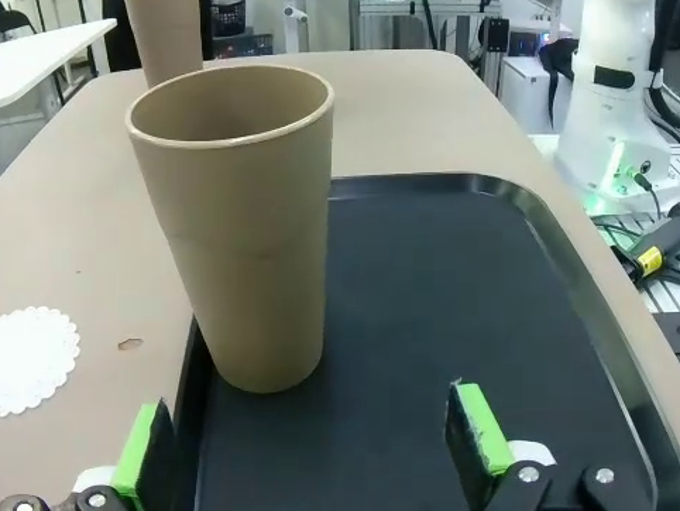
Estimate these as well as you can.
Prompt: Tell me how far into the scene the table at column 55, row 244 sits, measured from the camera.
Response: 390 mm

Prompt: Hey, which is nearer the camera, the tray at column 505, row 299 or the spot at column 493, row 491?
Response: The spot at column 493, row 491

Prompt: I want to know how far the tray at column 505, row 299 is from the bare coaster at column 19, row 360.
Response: 330 mm

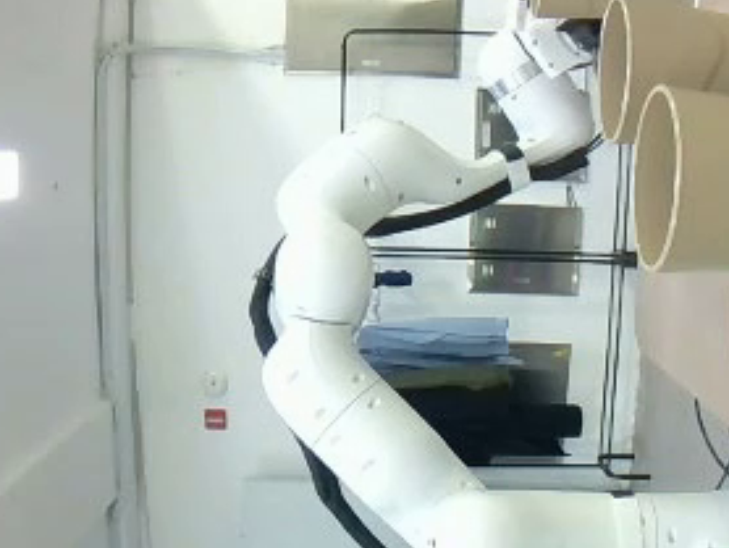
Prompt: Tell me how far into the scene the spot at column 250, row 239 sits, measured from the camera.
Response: 4866 mm

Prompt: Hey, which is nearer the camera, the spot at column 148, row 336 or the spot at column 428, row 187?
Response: The spot at column 428, row 187

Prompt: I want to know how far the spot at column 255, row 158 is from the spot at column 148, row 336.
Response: 1082 mm

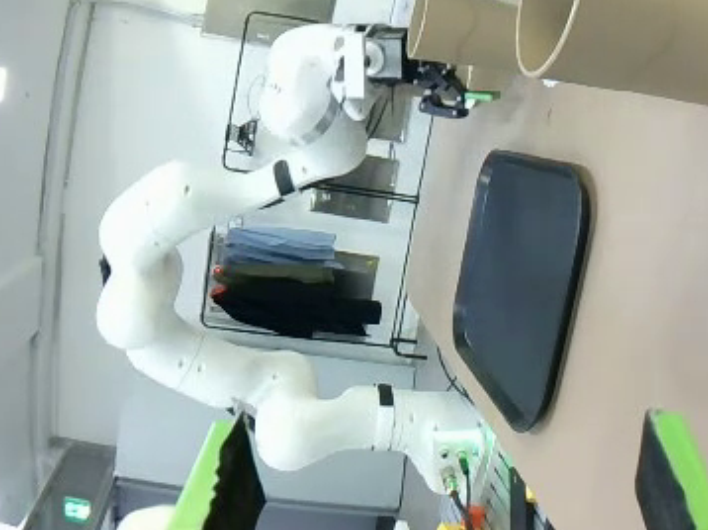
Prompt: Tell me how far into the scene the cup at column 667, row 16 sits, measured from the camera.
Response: 300 mm

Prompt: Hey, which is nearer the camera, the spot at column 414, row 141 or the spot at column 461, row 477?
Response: The spot at column 461, row 477

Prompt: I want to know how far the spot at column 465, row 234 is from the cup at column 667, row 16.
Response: 654 mm

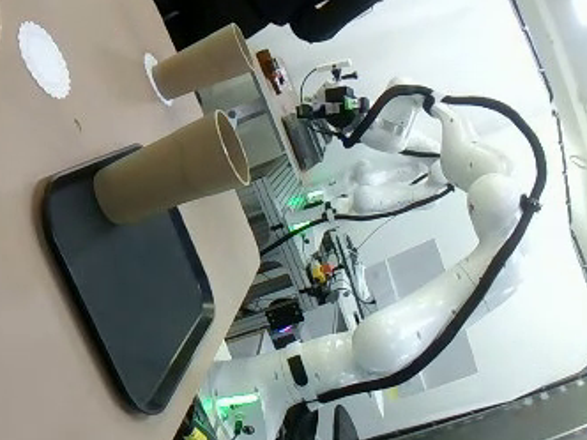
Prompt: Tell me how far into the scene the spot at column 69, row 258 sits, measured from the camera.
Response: 578 mm

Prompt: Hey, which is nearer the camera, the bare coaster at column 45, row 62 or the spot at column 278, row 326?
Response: The bare coaster at column 45, row 62

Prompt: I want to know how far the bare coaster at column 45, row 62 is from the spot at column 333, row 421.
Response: 3010 mm

